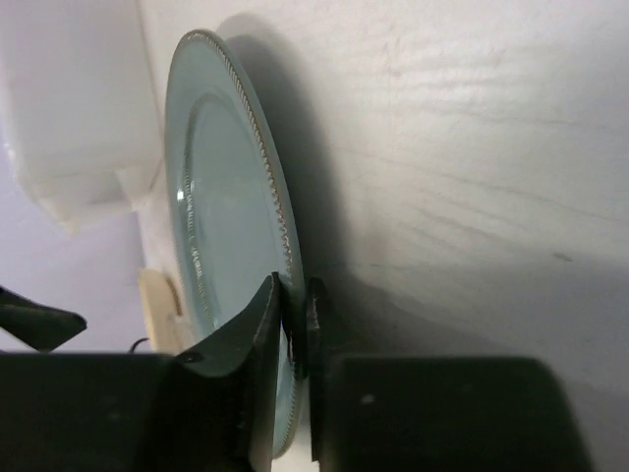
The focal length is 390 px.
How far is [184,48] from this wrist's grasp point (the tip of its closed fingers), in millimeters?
128

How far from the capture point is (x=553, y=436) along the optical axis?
0.030m

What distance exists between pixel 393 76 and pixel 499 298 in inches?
2.33

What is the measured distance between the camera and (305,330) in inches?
5.04

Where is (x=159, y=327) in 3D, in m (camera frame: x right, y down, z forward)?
(-0.194, 0.107, 0.478)

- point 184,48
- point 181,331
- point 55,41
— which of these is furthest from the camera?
point 181,331

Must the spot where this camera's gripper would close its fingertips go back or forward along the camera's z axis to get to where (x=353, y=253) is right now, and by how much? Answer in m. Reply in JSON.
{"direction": "back", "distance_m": 0.023}

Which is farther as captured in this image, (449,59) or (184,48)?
(184,48)

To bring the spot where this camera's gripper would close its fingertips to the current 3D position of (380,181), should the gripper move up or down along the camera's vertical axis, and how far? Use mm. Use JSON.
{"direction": "up", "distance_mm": 33}

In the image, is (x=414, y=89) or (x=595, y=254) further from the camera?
(x=414, y=89)

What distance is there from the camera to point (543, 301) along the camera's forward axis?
72 millimetres

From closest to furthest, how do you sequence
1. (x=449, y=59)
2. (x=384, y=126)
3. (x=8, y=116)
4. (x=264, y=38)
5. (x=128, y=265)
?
1. (x=449, y=59)
2. (x=384, y=126)
3. (x=264, y=38)
4. (x=8, y=116)
5. (x=128, y=265)

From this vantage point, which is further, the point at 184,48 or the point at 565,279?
the point at 184,48

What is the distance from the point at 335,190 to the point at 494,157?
0.060 m

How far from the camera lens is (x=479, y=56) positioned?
7.5 cm

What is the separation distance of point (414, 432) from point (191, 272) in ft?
0.959

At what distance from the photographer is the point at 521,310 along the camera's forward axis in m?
0.077

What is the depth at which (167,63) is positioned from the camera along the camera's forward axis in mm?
318

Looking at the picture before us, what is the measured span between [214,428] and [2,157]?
85.9 cm

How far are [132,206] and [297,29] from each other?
57.9 cm

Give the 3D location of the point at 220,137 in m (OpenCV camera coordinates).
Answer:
(-0.050, -0.056, 0.205)

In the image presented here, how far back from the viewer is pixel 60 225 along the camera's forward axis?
0.509 meters

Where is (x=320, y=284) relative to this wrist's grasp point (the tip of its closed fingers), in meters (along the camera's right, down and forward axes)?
(0.008, -0.002, -0.020)

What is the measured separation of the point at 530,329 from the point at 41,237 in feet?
2.954

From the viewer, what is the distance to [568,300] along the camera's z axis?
0.068 meters

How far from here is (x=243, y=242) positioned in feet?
0.680

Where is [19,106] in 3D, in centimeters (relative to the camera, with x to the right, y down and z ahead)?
(-23.9, -10.9, 30.8)
